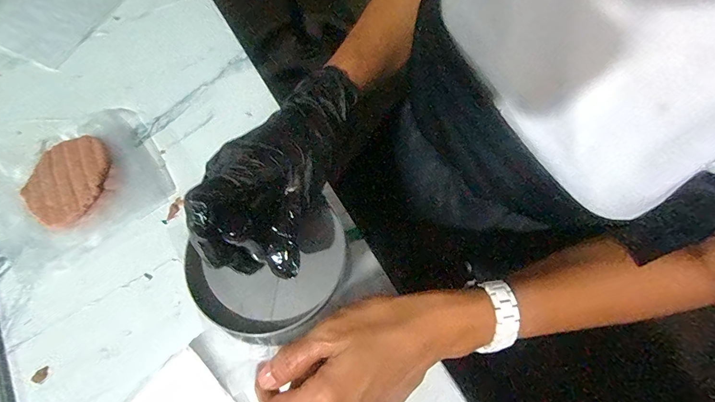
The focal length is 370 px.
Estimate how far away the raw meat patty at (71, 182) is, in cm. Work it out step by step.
Edge pixels: (95, 136), (41, 223)
Real size ~ 9.0 cm
Size in pixels = sqrt((95 - 41)**2 + (223 - 136)**2) = 102 px
Distance = focal length * real size / size in pixels = 370 * 9.0 / 102 = 32.6 cm
